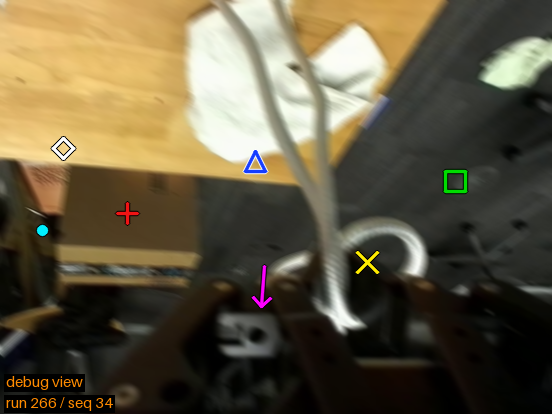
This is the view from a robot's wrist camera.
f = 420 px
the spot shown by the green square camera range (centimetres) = 242.2
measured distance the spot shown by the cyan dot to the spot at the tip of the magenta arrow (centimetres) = 208.5
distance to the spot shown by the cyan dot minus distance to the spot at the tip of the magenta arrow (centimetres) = 178.5
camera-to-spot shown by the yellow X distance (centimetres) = 14.8
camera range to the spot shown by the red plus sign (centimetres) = 104.0
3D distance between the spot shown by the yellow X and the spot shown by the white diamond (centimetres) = 56.3
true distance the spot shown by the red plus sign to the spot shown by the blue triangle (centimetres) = 50.3
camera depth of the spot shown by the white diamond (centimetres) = 58.9
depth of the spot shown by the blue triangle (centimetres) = 67.6
